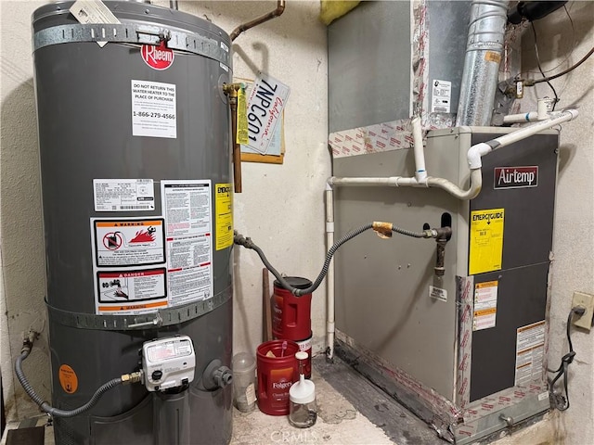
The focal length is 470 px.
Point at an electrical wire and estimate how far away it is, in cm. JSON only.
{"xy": [563, 368], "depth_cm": 155.6}
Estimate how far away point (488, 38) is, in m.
1.37
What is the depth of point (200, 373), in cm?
123.7
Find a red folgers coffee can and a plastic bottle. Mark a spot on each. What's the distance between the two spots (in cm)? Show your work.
Red folgers coffee can: at (276, 375), depth: about 150.9 cm
Plastic bottle: at (302, 398), depth: about 144.6 cm
Difference in the image plane: about 9.6 cm
Depth difference = 150.9 - 144.6 = 6.3 cm
Straight-line distance = sqrt(difference in the image plane^2 + depth difference^2) = sqrt(9.6^2 + 6.3^2) = 11.5 cm
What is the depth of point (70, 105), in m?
1.09
